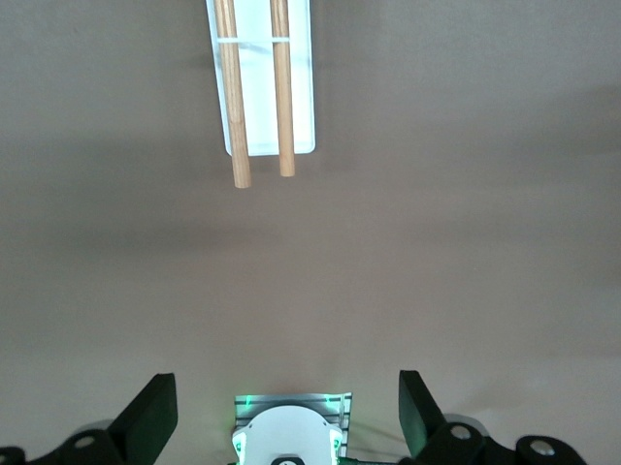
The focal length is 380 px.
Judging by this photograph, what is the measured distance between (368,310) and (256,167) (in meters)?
0.27

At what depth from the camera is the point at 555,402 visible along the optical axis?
665 mm

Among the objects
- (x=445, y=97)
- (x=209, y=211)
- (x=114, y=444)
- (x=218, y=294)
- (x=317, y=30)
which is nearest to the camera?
(x=114, y=444)

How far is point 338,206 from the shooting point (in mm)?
488

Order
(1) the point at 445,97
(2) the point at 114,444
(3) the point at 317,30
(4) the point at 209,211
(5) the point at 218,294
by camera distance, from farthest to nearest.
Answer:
(5) the point at 218,294, (4) the point at 209,211, (1) the point at 445,97, (3) the point at 317,30, (2) the point at 114,444

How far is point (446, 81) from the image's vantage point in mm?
433

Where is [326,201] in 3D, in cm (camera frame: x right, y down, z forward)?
(1.7, -4.6, 48.4)

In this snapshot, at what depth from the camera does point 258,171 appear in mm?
463

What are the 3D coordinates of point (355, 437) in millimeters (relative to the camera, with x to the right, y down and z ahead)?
(76, 362, 672)

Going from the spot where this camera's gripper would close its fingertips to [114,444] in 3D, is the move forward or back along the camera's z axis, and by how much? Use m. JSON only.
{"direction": "back", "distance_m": 0.061}

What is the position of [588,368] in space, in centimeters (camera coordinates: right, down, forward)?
(46.9, 22.5, 63.5)

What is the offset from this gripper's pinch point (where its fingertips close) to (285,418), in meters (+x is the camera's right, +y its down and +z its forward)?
(-0.034, 0.233, 0.441)

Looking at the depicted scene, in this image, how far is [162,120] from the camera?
431 millimetres

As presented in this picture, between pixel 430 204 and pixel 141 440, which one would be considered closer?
pixel 141 440

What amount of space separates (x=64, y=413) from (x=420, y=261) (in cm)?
61.3

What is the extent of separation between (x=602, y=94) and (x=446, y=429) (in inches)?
20.30

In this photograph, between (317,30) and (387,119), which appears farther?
(387,119)

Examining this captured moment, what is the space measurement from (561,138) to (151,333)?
617 millimetres

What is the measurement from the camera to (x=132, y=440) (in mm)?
115

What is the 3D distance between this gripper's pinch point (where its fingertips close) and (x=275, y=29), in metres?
0.28

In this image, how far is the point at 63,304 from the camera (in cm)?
52.0

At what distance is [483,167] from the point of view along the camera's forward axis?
0.48 metres

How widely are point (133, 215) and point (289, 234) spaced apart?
20.0 centimetres

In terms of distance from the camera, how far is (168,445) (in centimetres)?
65.1

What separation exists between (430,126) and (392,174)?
0.238 ft

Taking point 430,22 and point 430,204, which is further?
point 430,204

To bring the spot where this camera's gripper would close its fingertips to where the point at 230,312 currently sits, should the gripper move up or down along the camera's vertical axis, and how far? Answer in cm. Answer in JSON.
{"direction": "down", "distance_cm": 4.8}
